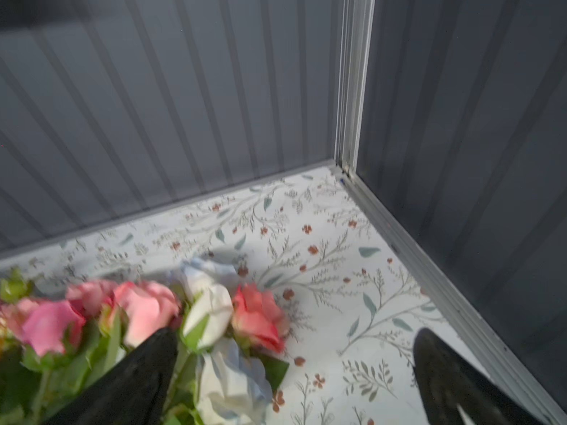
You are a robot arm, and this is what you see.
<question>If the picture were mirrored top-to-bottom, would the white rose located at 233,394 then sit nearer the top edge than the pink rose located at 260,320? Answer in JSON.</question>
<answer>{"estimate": "yes"}</answer>
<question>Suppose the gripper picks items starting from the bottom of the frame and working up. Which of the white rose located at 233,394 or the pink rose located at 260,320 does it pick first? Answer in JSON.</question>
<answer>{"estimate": "the white rose"}</answer>
